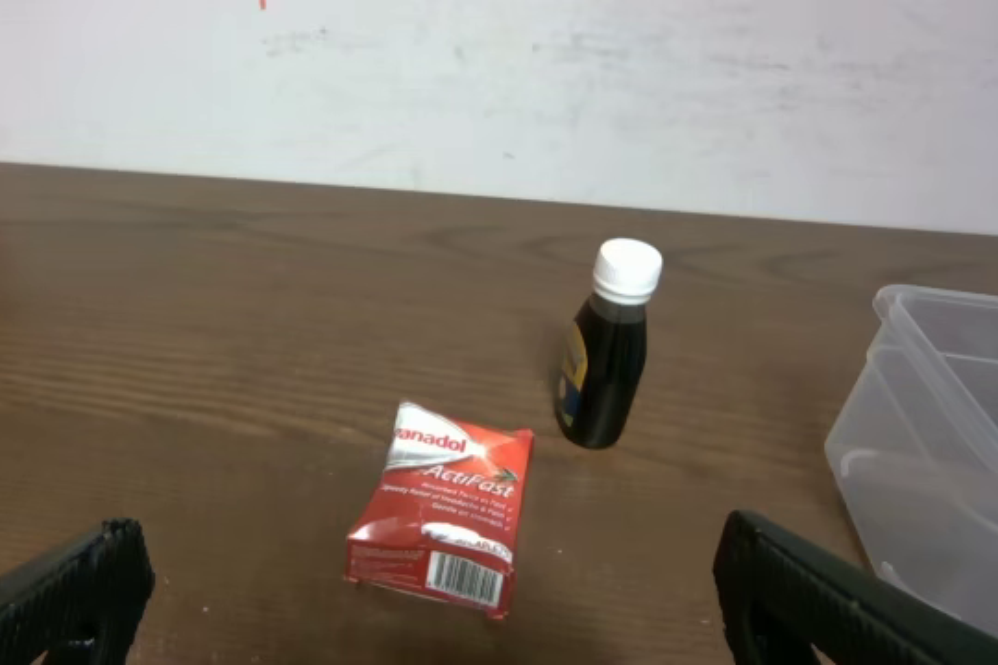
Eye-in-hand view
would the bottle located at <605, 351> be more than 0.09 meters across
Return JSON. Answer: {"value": false}
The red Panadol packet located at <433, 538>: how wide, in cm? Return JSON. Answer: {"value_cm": 6.0}
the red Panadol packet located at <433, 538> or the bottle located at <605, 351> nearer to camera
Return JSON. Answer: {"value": "red Panadol packet"}
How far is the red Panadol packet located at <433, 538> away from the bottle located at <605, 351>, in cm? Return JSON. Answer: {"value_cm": 12.2}
